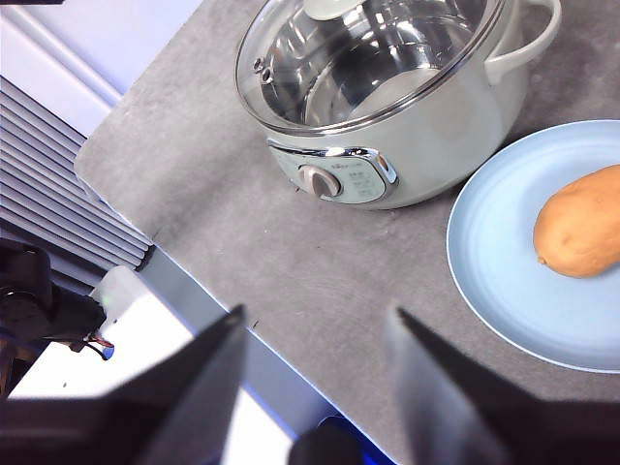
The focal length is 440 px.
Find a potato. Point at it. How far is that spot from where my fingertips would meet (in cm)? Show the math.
Where the fingertips would meet: at (317, 315), depth ≈ 13.4 cm
Potato: at (577, 223), depth ≈ 29.2 cm
Ahead = object depth - fingertip depth = 29.2 - 13.4 = 15.8 cm
Right of the fingertips ≈ 17.3 cm
Down from the fingertips ≈ -3.1 cm
Straight-line distance = √(ahead² + right² + down²) = √(15.8² + 17.3² + (-3.1)²) = 23.6 cm
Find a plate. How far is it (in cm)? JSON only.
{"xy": [560, 319], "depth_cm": 31.7}
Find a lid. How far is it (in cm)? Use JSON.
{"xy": [313, 77], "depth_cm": 45.9}
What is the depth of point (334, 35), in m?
0.451
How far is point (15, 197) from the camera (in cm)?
133.3
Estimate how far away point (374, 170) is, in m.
0.345
